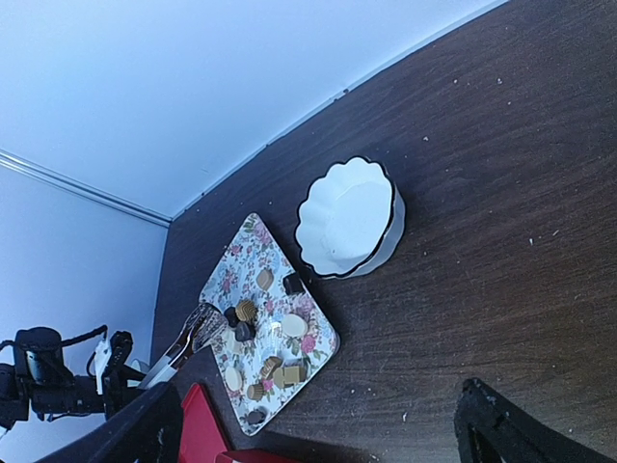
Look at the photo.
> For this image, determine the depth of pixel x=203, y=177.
Its depth is about 75.8 centimeters.
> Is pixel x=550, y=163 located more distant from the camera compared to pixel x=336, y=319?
Nope.
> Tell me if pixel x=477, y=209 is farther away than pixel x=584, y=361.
Yep.
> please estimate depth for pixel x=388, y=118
About 41.0 centimeters from the camera.
